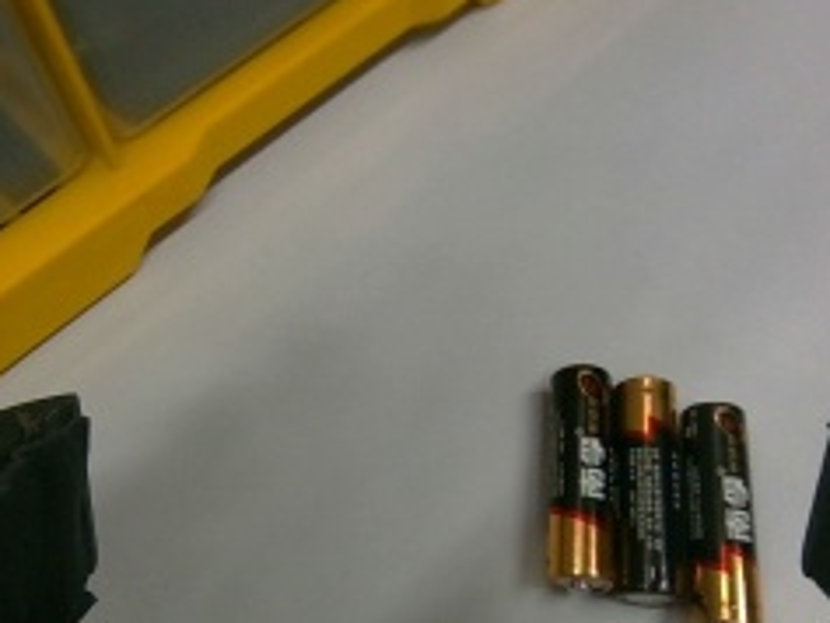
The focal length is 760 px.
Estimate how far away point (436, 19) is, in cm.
22.8
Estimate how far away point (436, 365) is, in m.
0.19
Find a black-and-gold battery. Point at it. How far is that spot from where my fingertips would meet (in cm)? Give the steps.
Where the fingertips would meet: at (442, 453), depth ≈ 11.4 cm
Black-and-gold battery: at (642, 407), depth ≈ 16.8 cm
Ahead = object depth - fingertip depth = 16.8 - 11.4 = 5.4 cm
Right of the fingertips ≈ 4.9 cm
Down from the fingertips ≈ -0.6 cm
Straight-line distance = √(ahead² + right² + down²) = √(5.4² + 4.9² + (-0.6)²) = 7.3 cm
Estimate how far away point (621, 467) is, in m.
0.17
